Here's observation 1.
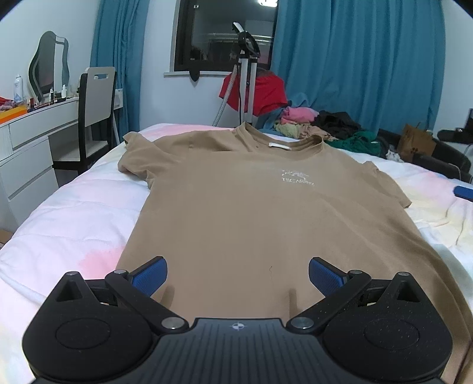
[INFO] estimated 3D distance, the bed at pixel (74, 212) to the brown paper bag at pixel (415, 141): 2.00 m
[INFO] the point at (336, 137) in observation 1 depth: 1.24 m
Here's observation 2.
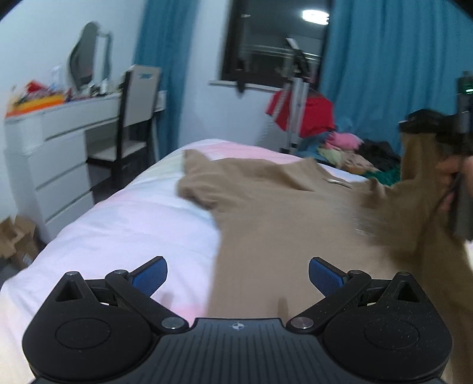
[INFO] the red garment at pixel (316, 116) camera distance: 1.18 m
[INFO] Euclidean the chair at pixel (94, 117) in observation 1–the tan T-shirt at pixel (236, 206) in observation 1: 1.25 m
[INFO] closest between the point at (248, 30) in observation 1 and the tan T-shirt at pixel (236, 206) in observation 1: the tan T-shirt at pixel (236, 206) in observation 1
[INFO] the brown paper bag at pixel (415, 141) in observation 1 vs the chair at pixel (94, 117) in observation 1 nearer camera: the chair
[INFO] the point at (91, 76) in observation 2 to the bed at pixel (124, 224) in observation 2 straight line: 1.48 m
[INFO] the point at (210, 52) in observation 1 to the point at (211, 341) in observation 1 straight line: 1.96 m
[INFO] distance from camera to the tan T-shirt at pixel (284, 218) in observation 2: 0.32 m
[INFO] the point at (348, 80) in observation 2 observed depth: 1.24 m
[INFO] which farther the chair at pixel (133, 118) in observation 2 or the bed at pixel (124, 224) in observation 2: the chair
